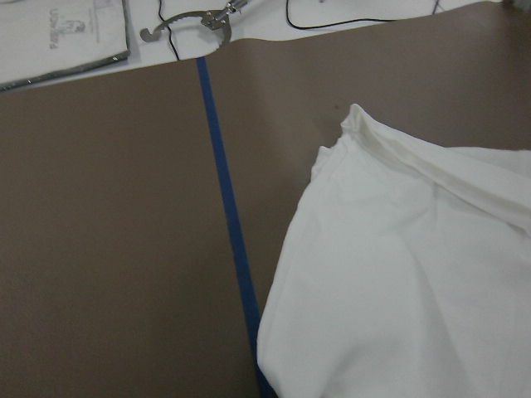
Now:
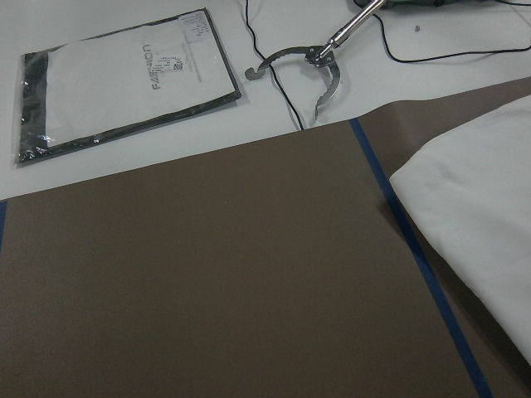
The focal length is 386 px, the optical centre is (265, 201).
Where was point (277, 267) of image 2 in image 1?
[77, 189]
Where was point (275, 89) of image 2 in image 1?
[168, 51]
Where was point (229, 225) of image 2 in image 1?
[44, 150]
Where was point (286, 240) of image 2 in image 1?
[96, 164]
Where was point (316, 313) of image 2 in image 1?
[101, 231]
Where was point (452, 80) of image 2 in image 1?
hidden
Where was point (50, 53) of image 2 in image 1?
out of view
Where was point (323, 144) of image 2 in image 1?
[164, 80]
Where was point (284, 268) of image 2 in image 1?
[85, 190]
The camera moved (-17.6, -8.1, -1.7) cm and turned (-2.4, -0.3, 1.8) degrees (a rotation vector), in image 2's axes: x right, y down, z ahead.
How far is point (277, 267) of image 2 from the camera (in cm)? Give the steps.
Match in image 1: (77, 189)
Lens distortion: small
Without the rotation = (77, 189) rotated by (2.4, 0.3, -1.8) degrees = (79, 179)
Parallax in x = 79 − 277 = -198 px
Pixels from centre = 79 − 265 = -186 px
Depth = (focal length × move right − pixels from centre × move ahead) / parallax = (386 × (-17.6) − (-186) × (-1.7)) / (-198) = (-6793.6 − 316.2) / (-198) = -7109.8 / (-198) = 35.9 cm
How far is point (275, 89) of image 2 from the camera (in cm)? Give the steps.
Match in image 1: (168, 51)
Lens distortion: small
Without the rotation = (168, 51) rotated by (2.4, 0.3, -1.8) degrees = (164, 35)
Parallax in x = 164 − 275 = -111 px
Pixels from centre = 164 − 265 = -101 px
Depth = (focal length × move right − pixels from centre × move ahead) / parallax = (386 × (-17.6) − (-101) × (-1.7)) / (-111) = (-6793.6 − 171.7) / (-111) = -6965.3 / (-111) = 62.8 cm
